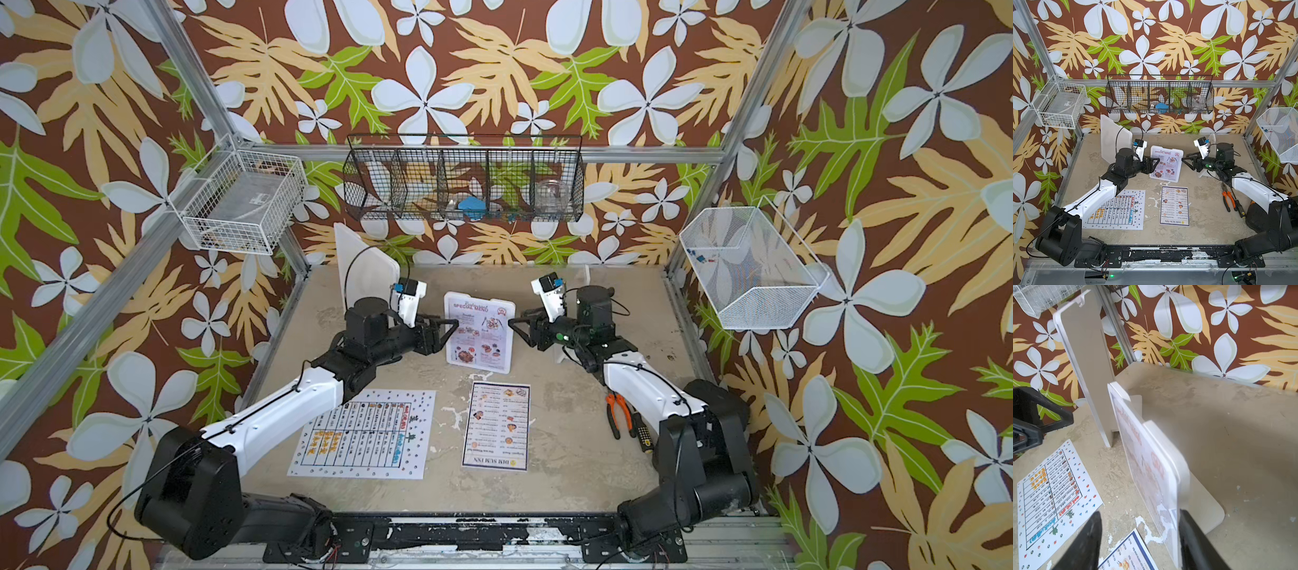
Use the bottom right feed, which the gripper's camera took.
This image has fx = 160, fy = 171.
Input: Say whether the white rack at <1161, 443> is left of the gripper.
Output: no
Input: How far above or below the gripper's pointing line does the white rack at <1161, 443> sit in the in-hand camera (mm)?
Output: 24 millimetres up
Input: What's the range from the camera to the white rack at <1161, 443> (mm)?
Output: 120 millimetres
